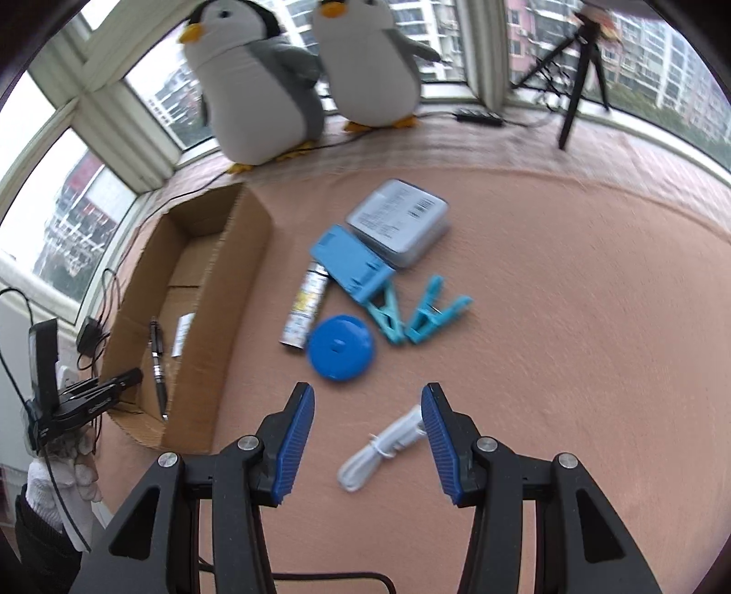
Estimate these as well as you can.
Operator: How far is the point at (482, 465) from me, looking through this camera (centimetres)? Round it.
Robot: about 7 centimetres
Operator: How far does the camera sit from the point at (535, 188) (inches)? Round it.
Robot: about 9 inches
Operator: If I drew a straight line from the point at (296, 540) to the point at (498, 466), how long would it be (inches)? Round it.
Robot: about 8 inches
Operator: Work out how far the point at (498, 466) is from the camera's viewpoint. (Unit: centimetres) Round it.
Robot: about 6 centimetres
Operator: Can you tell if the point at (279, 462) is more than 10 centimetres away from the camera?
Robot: no
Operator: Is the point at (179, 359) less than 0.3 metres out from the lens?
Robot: yes
